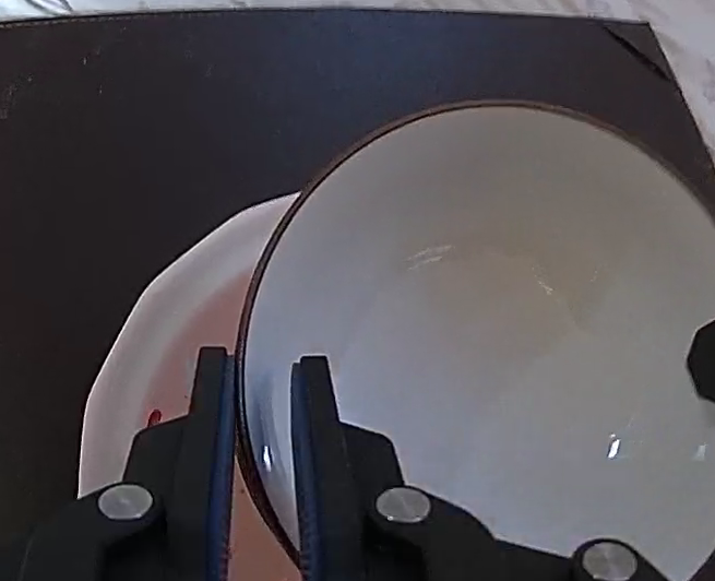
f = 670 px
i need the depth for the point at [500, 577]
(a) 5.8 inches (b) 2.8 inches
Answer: (b) 2.8 inches
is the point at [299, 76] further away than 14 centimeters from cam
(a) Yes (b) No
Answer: (a) Yes
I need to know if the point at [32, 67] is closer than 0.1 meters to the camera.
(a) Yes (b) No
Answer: (b) No
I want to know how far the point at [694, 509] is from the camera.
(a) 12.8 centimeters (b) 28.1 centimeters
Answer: (a) 12.8 centimeters
